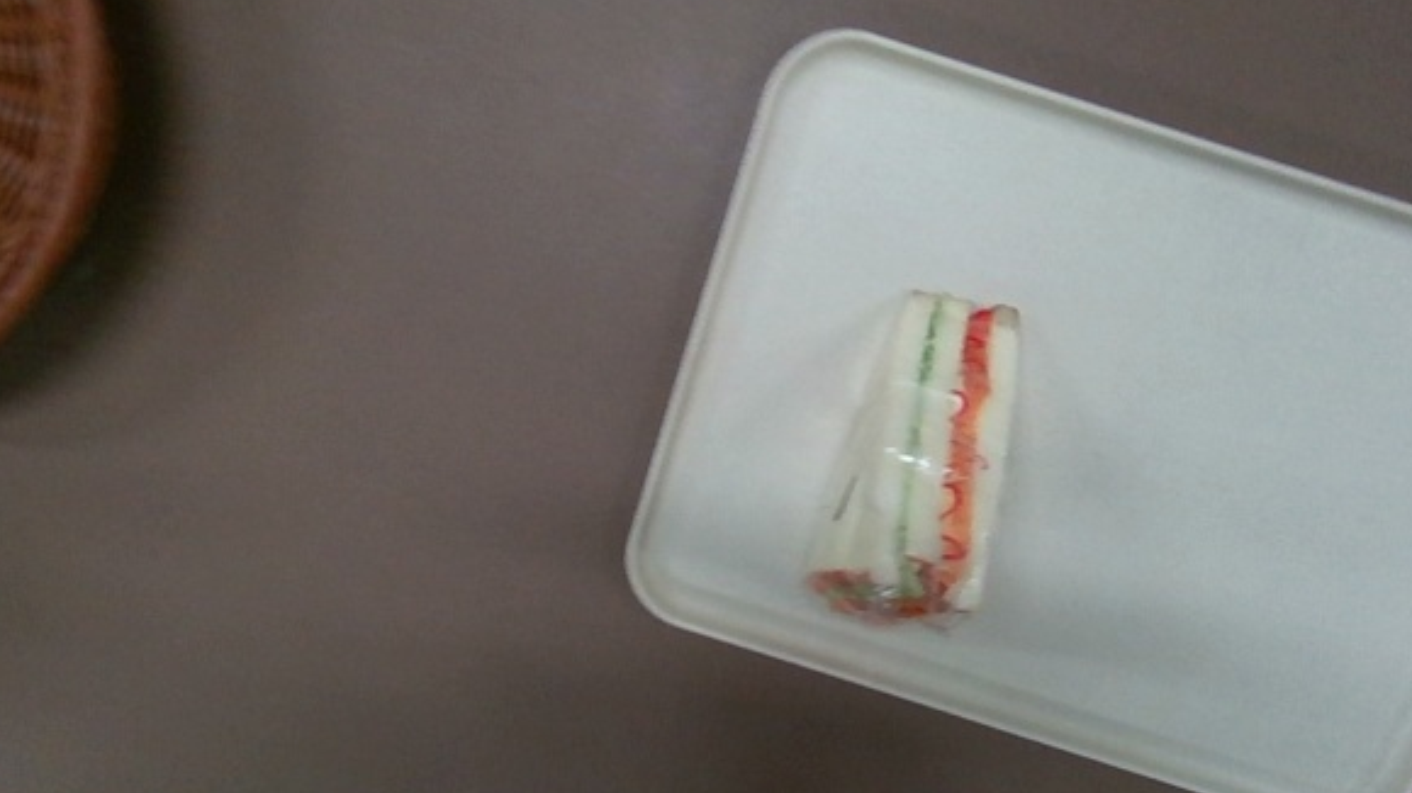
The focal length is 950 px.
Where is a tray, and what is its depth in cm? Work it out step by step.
Position in the image: (1220, 614)
Opposite edges: (1008, 731), (1195, 140)
Apparent size = sqrt((1195 - 1008)**2 + (731 - 140)**2) = 620 px
Physical size ~ 26.5 cm
Distance from the camera = focal length * physical size / apparent size = 950 * 26.5 / 620 = 40.6 cm
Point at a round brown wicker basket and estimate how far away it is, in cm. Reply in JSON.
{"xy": [10, 74], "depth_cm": 40.6}
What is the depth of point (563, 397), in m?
0.427
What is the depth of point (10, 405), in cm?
45.2
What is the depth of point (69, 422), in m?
0.452
